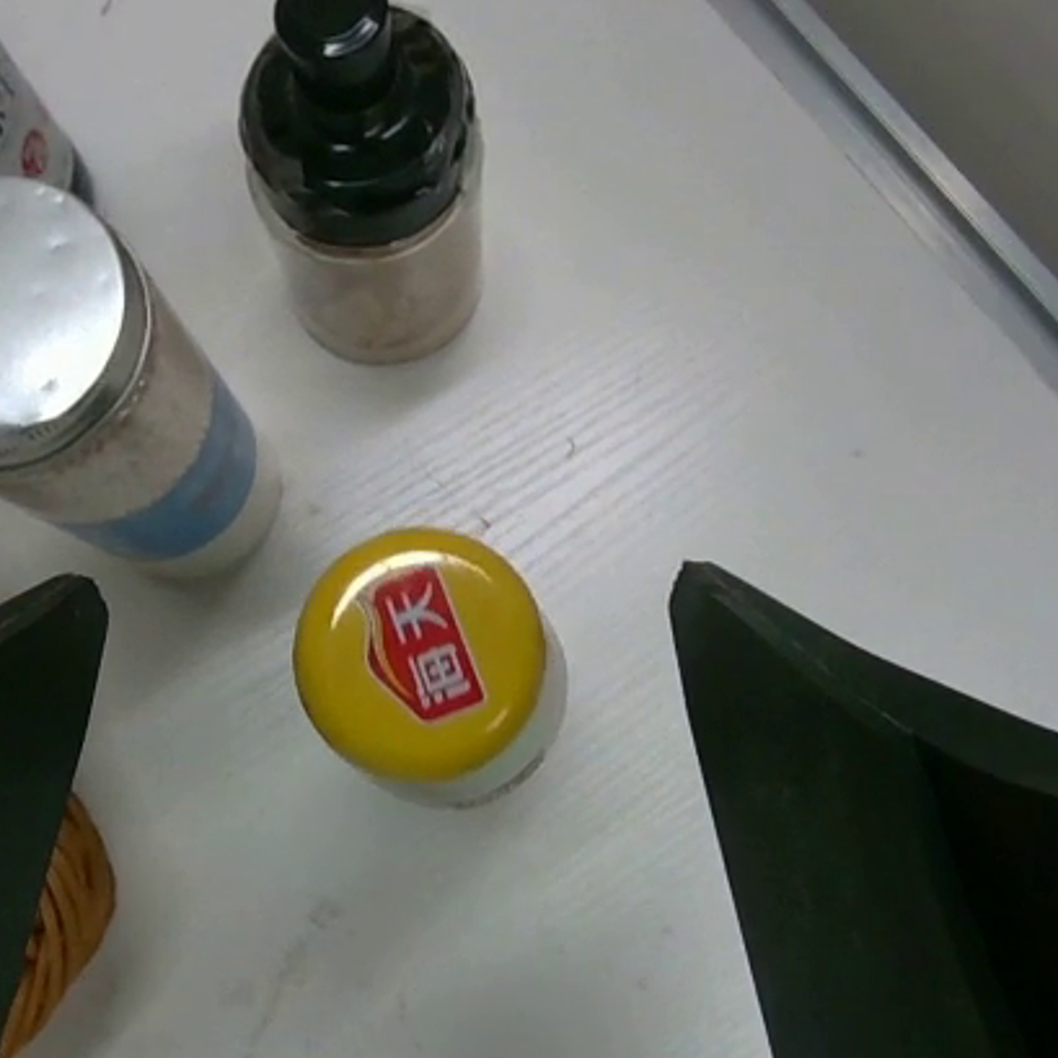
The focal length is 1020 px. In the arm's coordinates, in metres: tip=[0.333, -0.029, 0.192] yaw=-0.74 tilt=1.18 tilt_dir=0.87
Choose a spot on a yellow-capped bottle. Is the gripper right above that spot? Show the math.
Yellow-capped bottle: at (428, 660)
Where the gripper would land: (384, 593)
Offset right in the picture ≈ 0.007 m
Offset up in the picture ≈ -0.012 m
Picture right, in the arm's axes = (cos(yaw), sin(yaw)) = (cos(-0.74), sin(-0.74)) = (0.738, -0.674)
Picture up, in the arm's axes = (-sin(yaw), cos(yaw)) = (0.674, 0.738)
Move = offset right × picture right + offset up × picture up = 0.007 × (0.738, -0.674) + (-0.012) × (0.674, 0.738) = (-0.003, -0.014) m
Target = tip + move = (0.333, -0.029) + (-0.003, -0.014) = (0.330, -0.043) m
Distance to move = √((-0.003)² + (-0.014)²) = 0.014 m
Lined up (within 0.02 m)? 0.014 < 0.02, so yes
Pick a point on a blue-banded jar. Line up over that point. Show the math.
Blue-banded jar: at (47, 373)
Where the gripper would land: (384, 593)
Offset right in the picture ≈ -0.065 m
Offset up in the picture ≈ 0.046 m
Picture right, in the arm's axes = (cos(yaw), sin(yaw)) = (cos(-0.74), sin(-0.74)) = (0.738, -0.674)
Picture up, in the arm's axes = (-sin(yaw), cos(yaw)) = (0.674, 0.738)
Move = offset right × picture right + offset up × picture up = -0.065 × (0.738, -0.674) + 0.046 × (0.674, 0.738) = (-0.017, 0.078) m
Target = tip + move = (0.333, -0.029) + (-0.017, 0.078) = (0.316, 0.049) m
Distance to move = √((-0.017)² + 0.078²) = 0.080 m
Already lined up (within 0.02 m)? 0.080 ≥ 0.02, so no
